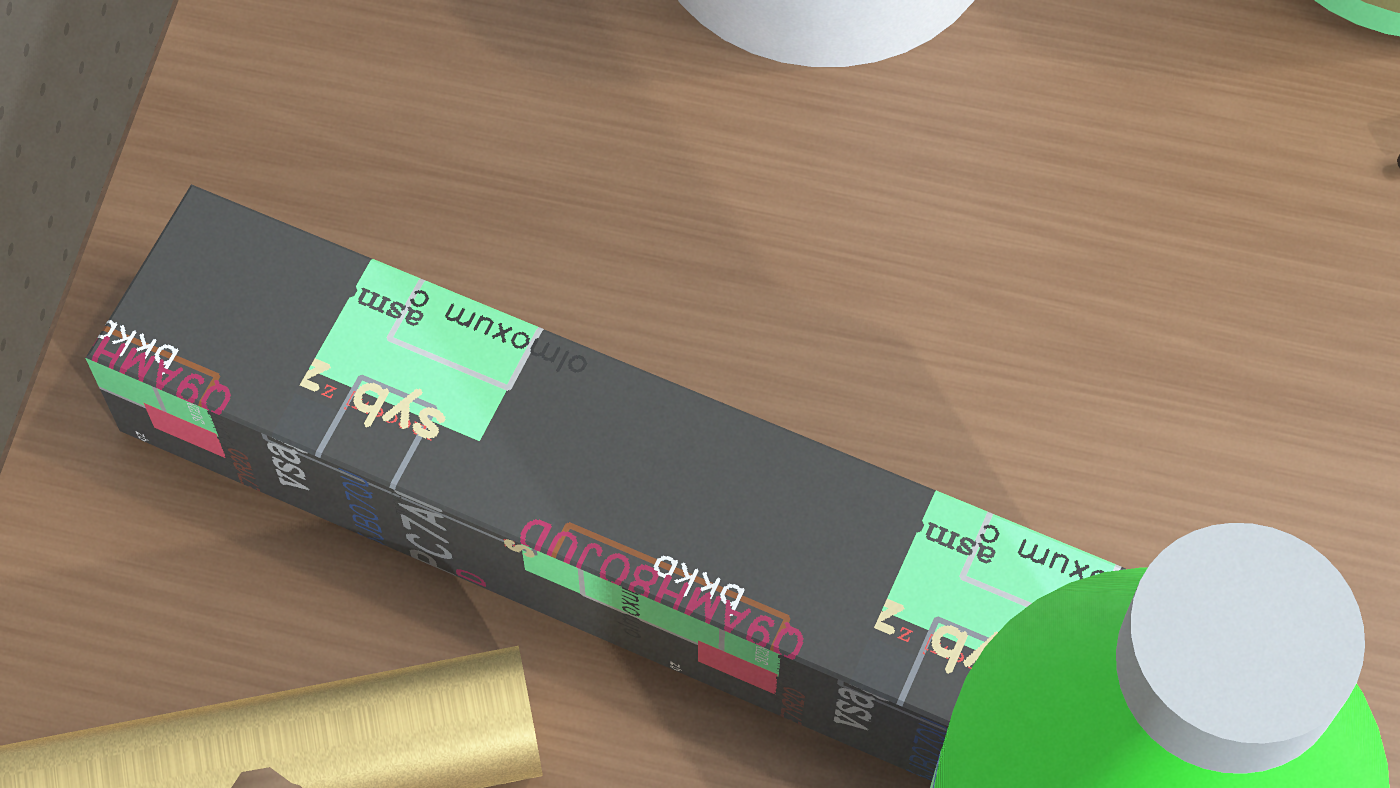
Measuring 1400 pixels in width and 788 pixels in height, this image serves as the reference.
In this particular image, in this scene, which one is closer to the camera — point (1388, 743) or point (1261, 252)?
point (1388, 743)

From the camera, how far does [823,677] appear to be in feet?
1.71

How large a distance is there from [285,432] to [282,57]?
0.12 m

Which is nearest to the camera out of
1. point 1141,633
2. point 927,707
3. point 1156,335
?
point 1141,633

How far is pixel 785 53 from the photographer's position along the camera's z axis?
617 mm

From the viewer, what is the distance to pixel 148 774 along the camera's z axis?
52.0cm

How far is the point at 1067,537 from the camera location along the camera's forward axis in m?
0.57

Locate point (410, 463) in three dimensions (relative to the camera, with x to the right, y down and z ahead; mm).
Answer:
(-58, 14, 536)

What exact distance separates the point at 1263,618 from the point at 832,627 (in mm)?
185

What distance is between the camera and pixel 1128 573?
40.7 cm

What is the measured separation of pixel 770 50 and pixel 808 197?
38mm

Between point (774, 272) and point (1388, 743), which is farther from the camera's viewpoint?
point (774, 272)

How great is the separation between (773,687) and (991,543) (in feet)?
0.17

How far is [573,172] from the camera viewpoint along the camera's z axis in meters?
0.61

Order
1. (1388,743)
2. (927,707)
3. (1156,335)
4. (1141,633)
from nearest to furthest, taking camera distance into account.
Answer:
(1141,633) → (927,707) → (1388,743) → (1156,335)

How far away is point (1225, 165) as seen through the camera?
610 millimetres

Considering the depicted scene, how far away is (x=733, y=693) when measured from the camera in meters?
0.55

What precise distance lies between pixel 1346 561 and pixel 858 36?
16.1 cm

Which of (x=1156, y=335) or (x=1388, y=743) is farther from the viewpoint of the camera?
(x=1156, y=335)

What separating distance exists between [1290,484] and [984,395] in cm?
6.9

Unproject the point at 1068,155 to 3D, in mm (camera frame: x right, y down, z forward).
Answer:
(84, -55, 611)

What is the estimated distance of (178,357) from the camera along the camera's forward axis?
545 millimetres

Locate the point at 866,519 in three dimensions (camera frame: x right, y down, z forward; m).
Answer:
(0.033, 0.025, 0.531)
